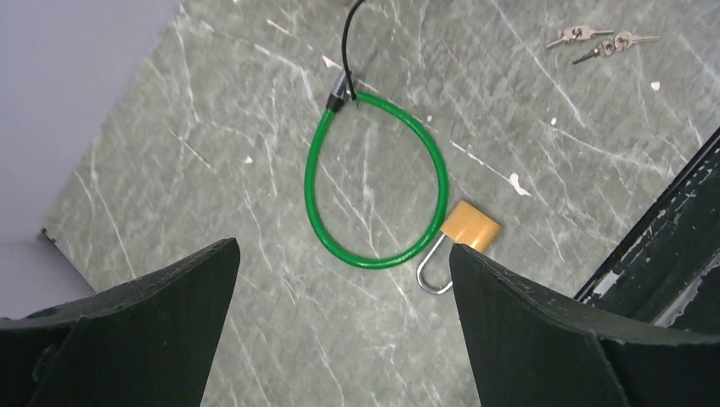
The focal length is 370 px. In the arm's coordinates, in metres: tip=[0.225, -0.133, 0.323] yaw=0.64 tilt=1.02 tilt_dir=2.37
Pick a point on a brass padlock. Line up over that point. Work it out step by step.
Brass padlock: pixel (469, 226)
Where the gripper would land: (420, 248)
Offset right in the image ≈ 0.057 m
Offset up in the image ≈ 0.025 m
Image right, in the arm's axes = (cos(yaw), sin(yaw)) = (cos(0.64), sin(0.64)) = (0.802, 0.597)
Image up, in the arm's axes = (-sin(yaw), cos(yaw)) = (-0.597, 0.802)
Move = offset right × image right + offset up × image up = 0.057 × (0.802, 0.597) + 0.025 × (-0.597, 0.802) = (0.031, 0.054) m
Target = tip + move = (0.225, -0.133) + (0.031, 0.054) = (0.256, -0.079) m
Distance to move = √(0.031² + 0.054²) = 0.062 m
Lined up before the move (within 0.02 m)? 0.062 ≥ 0.02, so no
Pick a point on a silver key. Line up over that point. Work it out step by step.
Silver key: pixel (626, 40)
Where the gripper would land: (420, 248)
Offset right in the image ≈ 0.231 m
Offset up in the image ≈ 0.232 m
Image right, in the arm's axes = (cos(yaw), sin(yaw)) = (cos(0.64), sin(0.64)) = (0.802, 0.597)
Image up, in the arm's axes = (-sin(yaw), cos(yaw)) = (-0.597, 0.802)
Move = offset right × image right + offset up × image up = 0.231 × (0.802, 0.597) + 0.232 × (-0.597, 0.802) = (0.047, 0.324) m
Target = tip + move = (0.225, -0.133) + (0.047, 0.324) = (0.272, 0.191) m
Distance to move = √(0.047² + 0.324²) = 0.327 m
Lined up before the move (within 0.02 m)? 0.327 ≥ 0.02, so no
